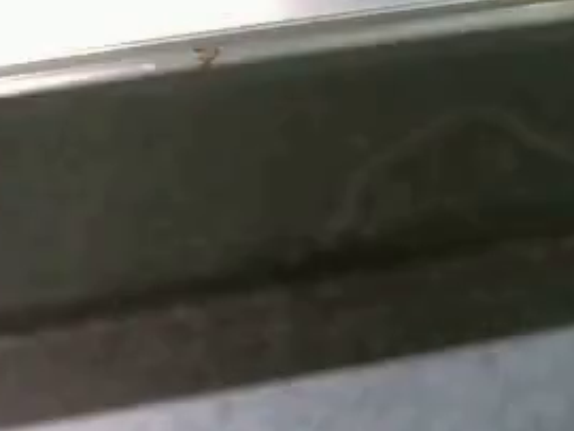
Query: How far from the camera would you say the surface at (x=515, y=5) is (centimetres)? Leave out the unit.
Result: 21.8
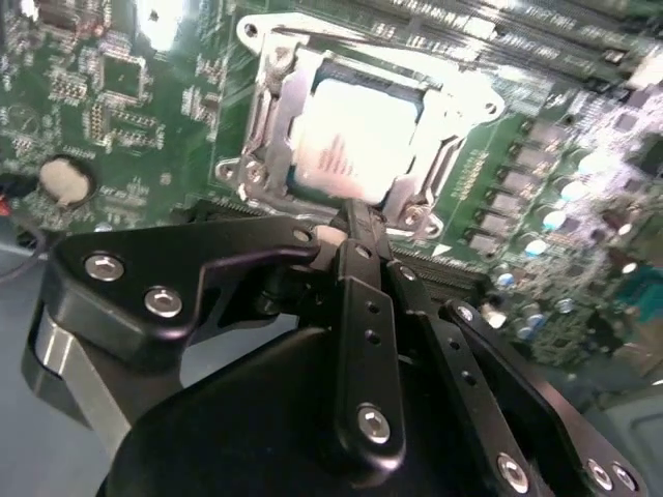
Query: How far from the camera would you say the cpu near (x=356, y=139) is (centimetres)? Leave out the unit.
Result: 16.1
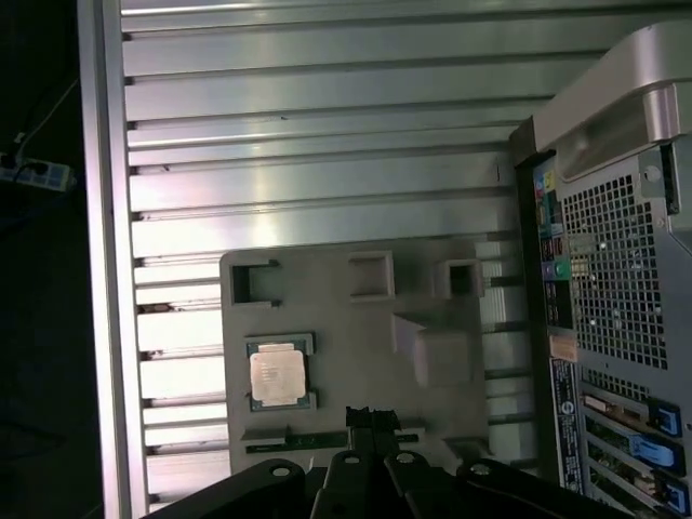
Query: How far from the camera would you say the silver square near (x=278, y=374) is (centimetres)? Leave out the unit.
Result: 34.2
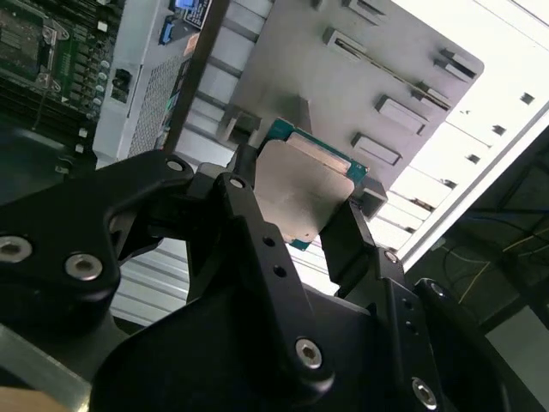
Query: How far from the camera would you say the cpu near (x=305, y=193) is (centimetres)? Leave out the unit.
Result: 14.4
